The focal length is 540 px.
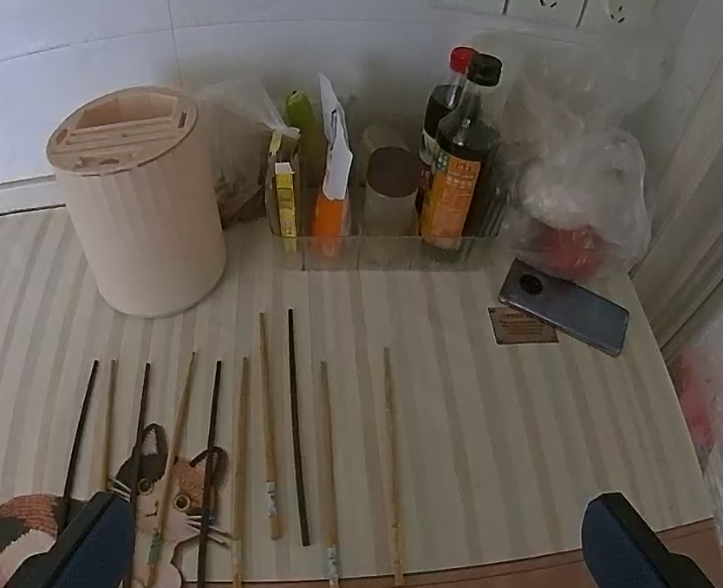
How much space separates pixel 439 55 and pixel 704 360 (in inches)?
19.08

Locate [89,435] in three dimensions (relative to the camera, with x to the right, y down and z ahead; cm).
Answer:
(-24.8, 12.3, 42.3)

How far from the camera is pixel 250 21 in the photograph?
452 mm

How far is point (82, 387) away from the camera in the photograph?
1.480 feet

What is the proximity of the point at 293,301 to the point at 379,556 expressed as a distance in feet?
0.858

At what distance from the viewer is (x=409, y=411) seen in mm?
466

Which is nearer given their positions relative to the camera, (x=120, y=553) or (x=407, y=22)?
(x=120, y=553)

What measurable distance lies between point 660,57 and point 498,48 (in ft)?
0.640

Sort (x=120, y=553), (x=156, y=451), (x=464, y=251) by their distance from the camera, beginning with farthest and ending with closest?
(x=464, y=251) > (x=156, y=451) > (x=120, y=553)

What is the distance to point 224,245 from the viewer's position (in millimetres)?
570

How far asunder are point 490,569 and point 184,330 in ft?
1.177

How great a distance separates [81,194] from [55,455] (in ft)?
0.765

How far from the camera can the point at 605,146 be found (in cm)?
47.2

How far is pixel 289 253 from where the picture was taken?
538 mm

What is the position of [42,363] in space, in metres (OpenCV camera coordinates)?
(-0.323, 0.062, 0.462)

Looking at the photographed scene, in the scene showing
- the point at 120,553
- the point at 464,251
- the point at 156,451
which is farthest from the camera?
the point at 464,251

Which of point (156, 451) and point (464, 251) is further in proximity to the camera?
point (464, 251)

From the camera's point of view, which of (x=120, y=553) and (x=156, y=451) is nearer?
(x=120, y=553)

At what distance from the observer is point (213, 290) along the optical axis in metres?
0.531

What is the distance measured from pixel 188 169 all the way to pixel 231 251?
0.164 metres

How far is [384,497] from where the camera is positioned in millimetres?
416

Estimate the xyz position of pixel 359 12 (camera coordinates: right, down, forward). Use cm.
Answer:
(-0.3, -27.1, 45.6)

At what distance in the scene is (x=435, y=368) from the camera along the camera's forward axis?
0.495 metres
